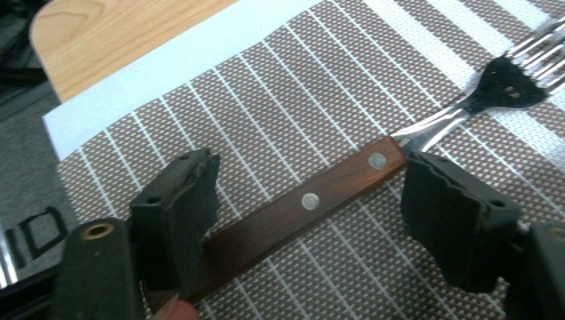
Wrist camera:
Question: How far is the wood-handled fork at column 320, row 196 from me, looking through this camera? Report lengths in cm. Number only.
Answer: 10.0

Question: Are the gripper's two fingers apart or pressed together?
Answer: Apart

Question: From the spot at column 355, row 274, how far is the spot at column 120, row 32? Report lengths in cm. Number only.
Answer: 17.6

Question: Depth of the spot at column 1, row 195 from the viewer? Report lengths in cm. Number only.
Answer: 80.9

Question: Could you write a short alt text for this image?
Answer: A fork with a riveted wooden handle lies on a striped, woven-looking mat between two dark gripper fingers.

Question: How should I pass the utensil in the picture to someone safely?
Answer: Hold it near the metal end with the prongs pointing away from the other person, and offer them the handle.

